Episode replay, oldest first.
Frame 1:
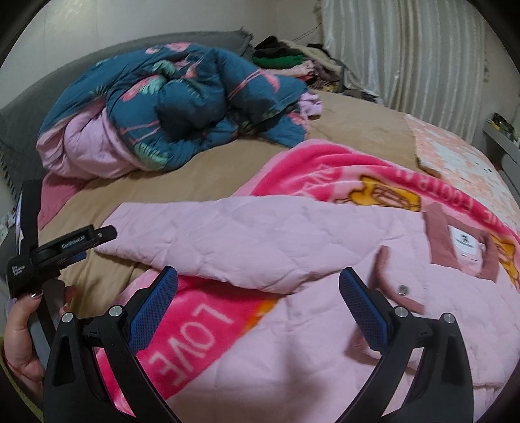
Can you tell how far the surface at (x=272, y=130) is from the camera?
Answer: 0.601 m.
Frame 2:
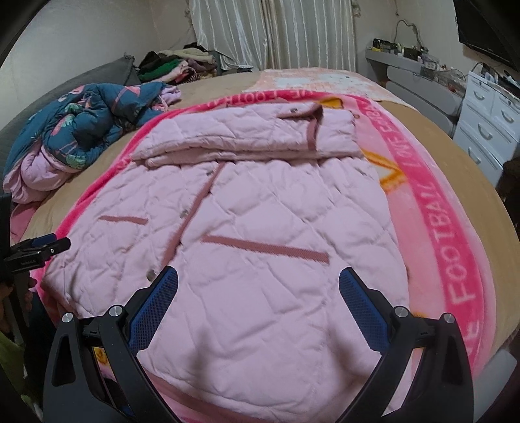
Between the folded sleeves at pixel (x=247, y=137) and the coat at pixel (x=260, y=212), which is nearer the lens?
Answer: The coat.
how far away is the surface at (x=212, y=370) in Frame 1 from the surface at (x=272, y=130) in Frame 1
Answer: 0.623 m.
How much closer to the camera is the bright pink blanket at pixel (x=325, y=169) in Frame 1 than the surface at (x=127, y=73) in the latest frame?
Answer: 0.927 m.
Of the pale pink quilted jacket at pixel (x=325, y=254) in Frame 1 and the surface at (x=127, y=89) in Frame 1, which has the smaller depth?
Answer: The pale pink quilted jacket at pixel (x=325, y=254) in Frame 1.
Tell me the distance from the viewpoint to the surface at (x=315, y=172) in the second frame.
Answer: 0.297 m.
